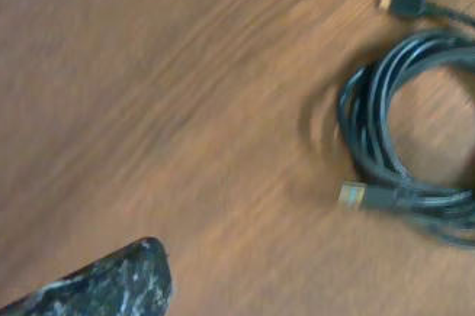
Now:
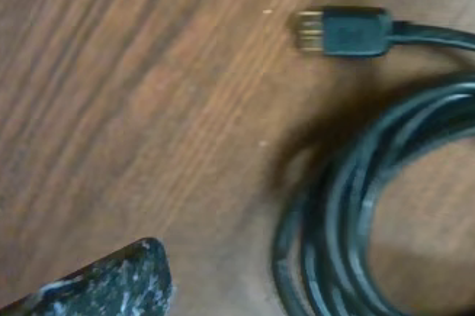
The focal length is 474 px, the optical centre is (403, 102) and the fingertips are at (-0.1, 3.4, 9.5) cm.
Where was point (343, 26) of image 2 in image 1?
out of view
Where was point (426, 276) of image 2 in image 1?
[417, 154]
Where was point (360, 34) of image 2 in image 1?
[409, 6]
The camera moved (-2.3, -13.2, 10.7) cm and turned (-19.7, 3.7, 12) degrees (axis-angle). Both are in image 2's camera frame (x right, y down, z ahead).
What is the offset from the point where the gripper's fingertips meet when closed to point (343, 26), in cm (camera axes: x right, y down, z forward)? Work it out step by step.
Match in image 1: out of view, so can't triangulate
Depth by eye ≈ 14.8 cm
Right of the camera = (x − centre x) × depth / focal length = (343 − 403) × 14.8 / 474 = -1.9 cm
Down from the camera = (y − centre y) × depth / focal length = (26 − 102) × 14.8 / 474 = -2.4 cm
Offset = (right, down, depth) − fingertips = (-1.9, -2.4, 14.8) − (-0.1, 3.4, 9.5) = (-1.8, -5.8, 5.3) cm
Between the fingers? no
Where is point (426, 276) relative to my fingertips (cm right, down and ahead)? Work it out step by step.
Match in image 1: (417, 154)
Lens distortion: small
Without the rotation = (417, 154) rotated by (19.7, -3.7, -12) degrees = (380, -11)
Disparity in y = -11 − 276 = -287 px
Pixels from centre = -11 − 102 = -113 px
Depth = (focal length × move down − pixels from centre × move ahead) / disparity = (474 × (-13.2) − (-113) × 10.7) / (-287) = (-6256.8 − (-1209.1)) / (-287) = -5047.7 / (-287) = 17.6 cm
Right of the camera = (x − centre x) × depth / focal length = (426 − 403) × 17.6 / 474 = 0.9 cm
Down from the camera = (y − centre y) × depth / focal length = (276 − 102) × 17.6 / 474 = 6.5 cm
Offset = (right, down, depth) − fingertips = (0.9, 6.5, 17.6) − (-0.1, 3.4, 9.5) = (1.0, 3.1, 8.1) cm
Between the fingers? no
